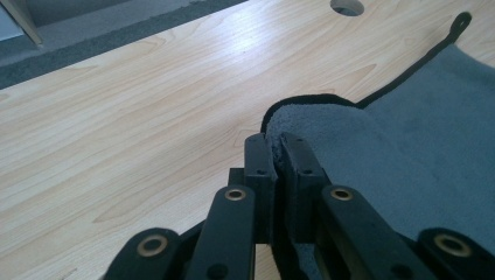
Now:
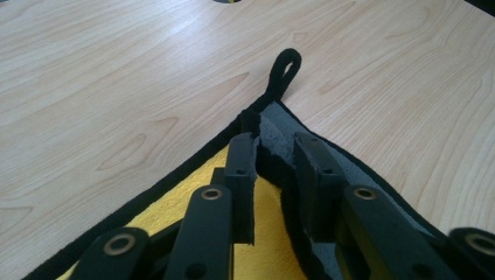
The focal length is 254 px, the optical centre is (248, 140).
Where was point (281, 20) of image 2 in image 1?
[393, 29]
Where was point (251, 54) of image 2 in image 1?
[375, 52]
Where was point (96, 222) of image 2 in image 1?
hidden
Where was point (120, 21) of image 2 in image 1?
[282, 27]
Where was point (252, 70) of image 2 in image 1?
[378, 63]
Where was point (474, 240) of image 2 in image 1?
on the gripper
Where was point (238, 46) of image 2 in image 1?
[365, 46]
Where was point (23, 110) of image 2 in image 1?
[240, 78]
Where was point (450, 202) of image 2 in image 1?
out of view
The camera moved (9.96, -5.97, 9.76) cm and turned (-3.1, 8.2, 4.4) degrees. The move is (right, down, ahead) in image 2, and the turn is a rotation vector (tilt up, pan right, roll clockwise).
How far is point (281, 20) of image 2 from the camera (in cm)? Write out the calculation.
Same point in image 1: (393, 29)
Lens distortion: small
Corrected for the turn = (393, 29) rotated by (3.1, -8.2, -4.4) degrees = (342, 11)
Parallax in x = 342 - 281 = 61 px
Pixels from centre = 342 - 248 = 94 px
Depth = (focal length × move right - pixels from centre × move ahead) / parallax = (254 × 9.96 - 94 × 9.76) / 61 = (2529.84 - 917.44) / 61 = 1612.4 / 61 = 26.4 cm
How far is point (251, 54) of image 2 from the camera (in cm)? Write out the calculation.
Same point in image 1: (375, 52)
Lens distortion: small
Corrected for the turn = (375, 52) rotated by (3.1, -8.2, -4.4) degrees = (327, 34)
Parallax in x = 327 - 251 = 76 px
Pixels from centre = 327 - 248 = 79 px
Depth = (focal length × move right - pixels from centre × move ahead) / parallax = (254 × 9.96 - 79 × 9.76) / 76 = (2529.84 - 771.04) / 76 = 1758.8 / 76 = 23.1 cm
